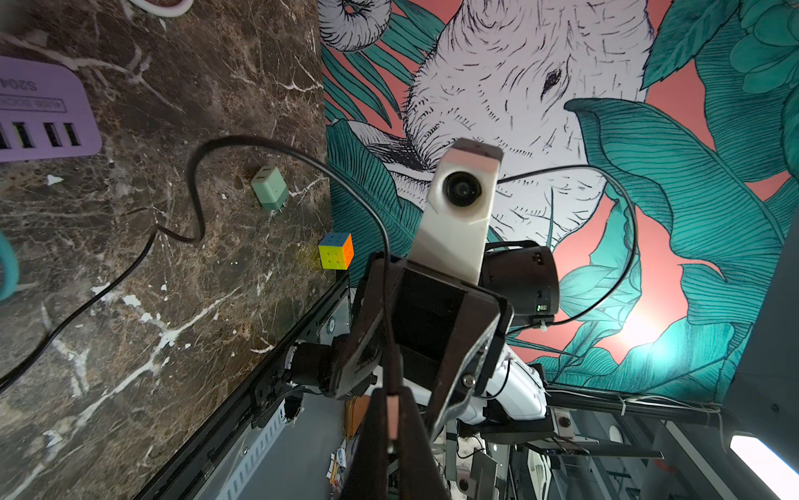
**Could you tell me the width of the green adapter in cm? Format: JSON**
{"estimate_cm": 4.3}

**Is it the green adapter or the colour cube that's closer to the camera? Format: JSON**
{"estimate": "green adapter"}

